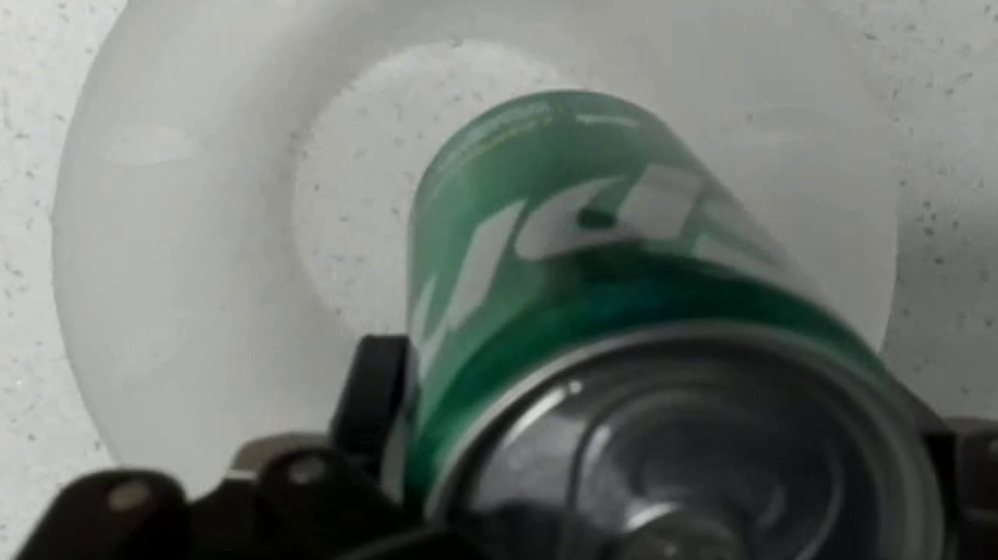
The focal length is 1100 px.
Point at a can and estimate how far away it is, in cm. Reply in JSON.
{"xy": [667, 448], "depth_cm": 12.3}
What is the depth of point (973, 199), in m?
0.35
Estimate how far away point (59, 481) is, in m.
0.37
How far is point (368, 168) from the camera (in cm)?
34.3
